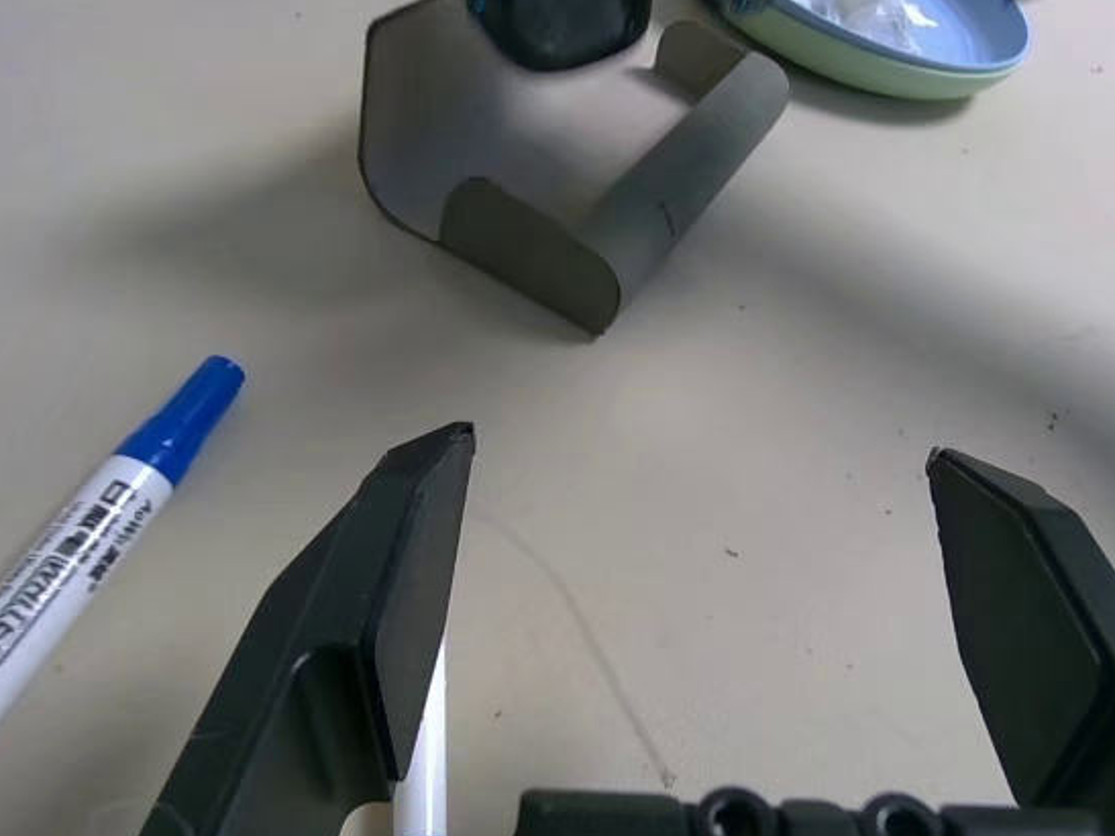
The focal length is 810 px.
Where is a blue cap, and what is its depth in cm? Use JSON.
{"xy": [168, 441], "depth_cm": 16.6}
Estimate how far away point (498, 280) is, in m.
0.238
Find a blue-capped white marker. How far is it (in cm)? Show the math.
Location: (31, 608)
Edges: (58, 517), (116, 561)
Span in the image = sqrt((116 - 58)^2 + (561 - 517)^2) = 73 px
Physical span ≈ 1.3 cm
Depth = focal length * physical span / span in the image = 810 * 1.3 / 73 = 14.4 cm
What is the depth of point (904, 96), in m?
0.376
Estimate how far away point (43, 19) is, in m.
0.253
